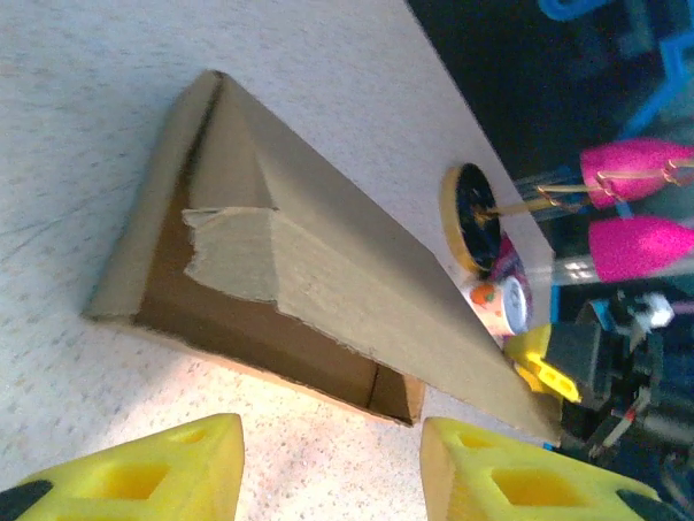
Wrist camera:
Compared with the jaws, the cardboard @ <253, 258> is off to the left.
Measured from the camera, the cardboard @ <253, 258> is 15 centimetres away.
